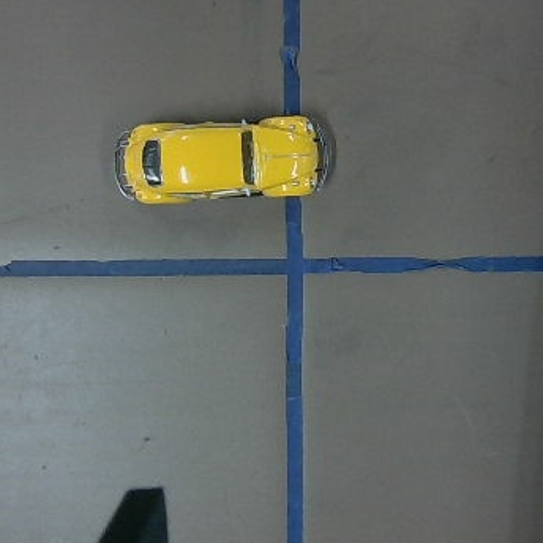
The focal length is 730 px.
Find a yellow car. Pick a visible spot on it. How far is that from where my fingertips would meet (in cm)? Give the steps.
Where the fingertips would meet: pixel (385, 506), depth ≈ 16.0 cm
Yellow car: pixel (171, 164), depth ≈ 41.5 cm
Forward = object depth - fingertip depth = 41.5 - 16.0 = 25.5 cm
Right of the fingertips ≈ -10.4 cm
Down from the fingertips ≈ -9.8 cm
Straight-line distance = √(forward² + right² + down²) = √(25.5² + (-10.4)² + (-9.8)²) = 29.2 cm
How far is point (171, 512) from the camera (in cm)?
47.0
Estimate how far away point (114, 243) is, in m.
0.454
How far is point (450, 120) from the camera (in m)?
0.457
